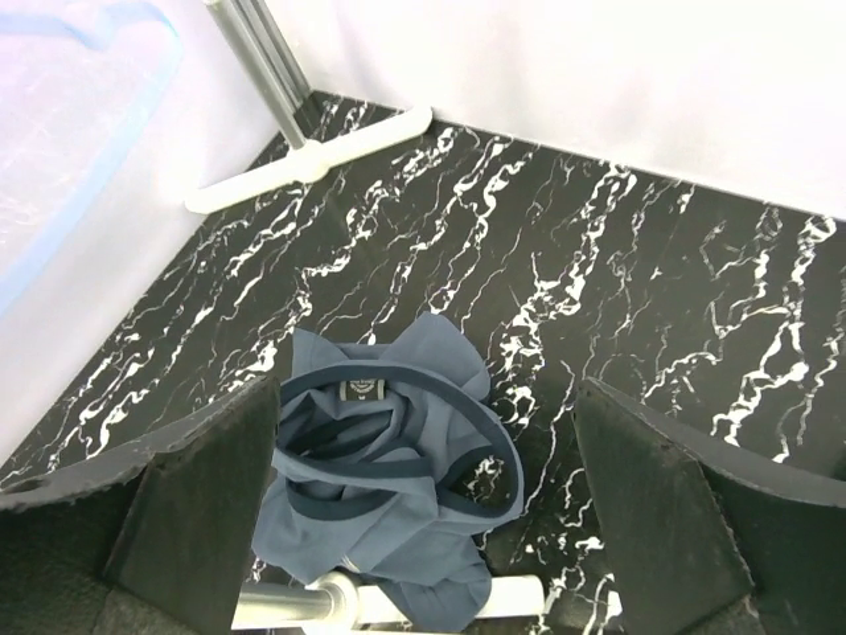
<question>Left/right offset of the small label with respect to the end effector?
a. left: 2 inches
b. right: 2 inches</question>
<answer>a. left: 2 inches</answer>
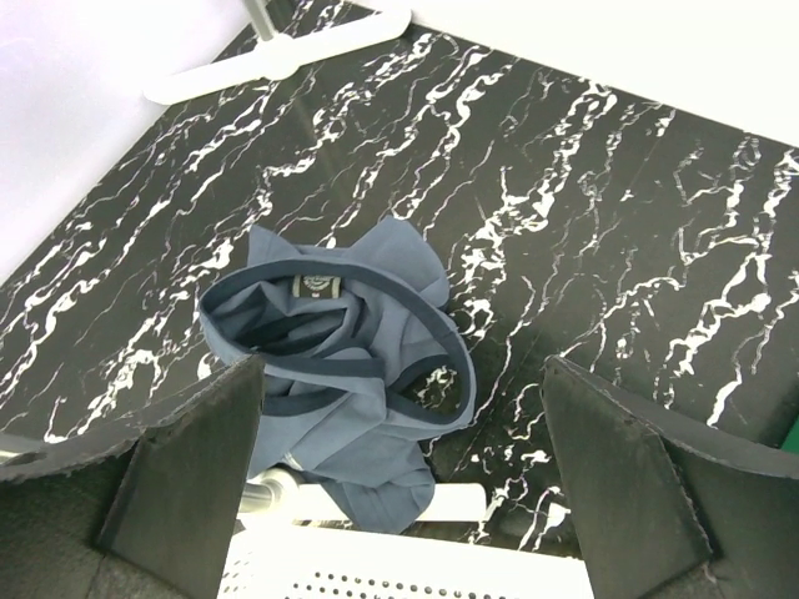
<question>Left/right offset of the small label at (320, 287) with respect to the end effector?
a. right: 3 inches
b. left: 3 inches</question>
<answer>b. left: 3 inches</answer>
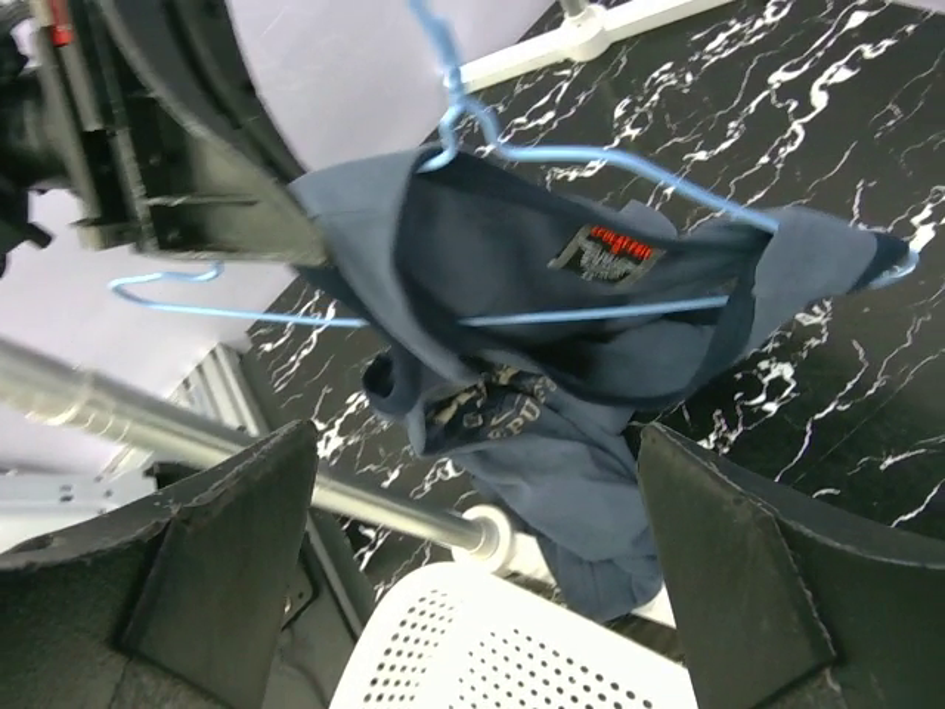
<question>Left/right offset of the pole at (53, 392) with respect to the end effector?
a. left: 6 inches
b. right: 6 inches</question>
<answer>a. left: 6 inches</answer>
